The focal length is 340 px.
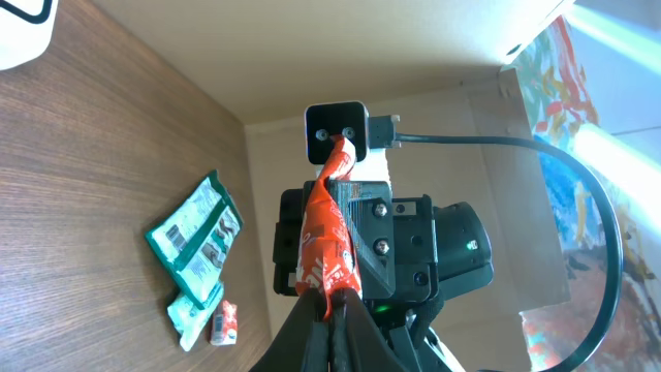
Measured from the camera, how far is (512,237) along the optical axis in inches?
35.26

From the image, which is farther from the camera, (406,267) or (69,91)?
(69,91)

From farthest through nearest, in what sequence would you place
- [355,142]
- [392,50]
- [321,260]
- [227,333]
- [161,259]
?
[392,50] > [227,333] > [161,259] > [355,142] > [321,260]

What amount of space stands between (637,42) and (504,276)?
270.5cm

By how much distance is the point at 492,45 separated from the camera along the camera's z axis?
747 millimetres

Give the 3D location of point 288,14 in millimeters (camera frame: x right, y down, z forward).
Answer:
(-66, -267, 517)

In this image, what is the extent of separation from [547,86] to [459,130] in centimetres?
208.5

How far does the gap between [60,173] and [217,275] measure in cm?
27.4

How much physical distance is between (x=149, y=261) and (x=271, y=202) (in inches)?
20.28

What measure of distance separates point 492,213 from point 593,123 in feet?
7.237

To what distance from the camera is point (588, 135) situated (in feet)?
7.965

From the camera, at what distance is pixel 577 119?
7.997 ft

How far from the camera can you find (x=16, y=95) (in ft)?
0.993

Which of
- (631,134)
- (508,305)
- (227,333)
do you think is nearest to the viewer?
(227,333)

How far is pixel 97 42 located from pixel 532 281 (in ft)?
3.465

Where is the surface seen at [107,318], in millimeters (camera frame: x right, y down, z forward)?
(-246, 145, 365)

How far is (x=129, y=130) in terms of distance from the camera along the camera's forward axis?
1.482 ft

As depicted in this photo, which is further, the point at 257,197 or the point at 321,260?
the point at 257,197

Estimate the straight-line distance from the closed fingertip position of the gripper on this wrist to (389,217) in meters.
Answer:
0.105

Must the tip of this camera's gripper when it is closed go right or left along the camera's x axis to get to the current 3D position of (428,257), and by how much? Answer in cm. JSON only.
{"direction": "right", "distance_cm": 6.0}

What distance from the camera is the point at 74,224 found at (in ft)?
1.123

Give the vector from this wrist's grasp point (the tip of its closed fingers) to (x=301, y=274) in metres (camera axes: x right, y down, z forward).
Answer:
(-0.008, -0.008, 0.003)

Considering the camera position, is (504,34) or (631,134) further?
(631,134)

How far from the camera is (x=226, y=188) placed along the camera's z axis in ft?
2.495

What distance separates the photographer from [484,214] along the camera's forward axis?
0.901 metres

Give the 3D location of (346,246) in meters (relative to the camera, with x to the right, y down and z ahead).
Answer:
(0.005, 0.019, 0.106)

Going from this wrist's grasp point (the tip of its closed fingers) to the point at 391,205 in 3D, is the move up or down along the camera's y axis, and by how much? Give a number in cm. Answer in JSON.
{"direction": "up", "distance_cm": 2.3}
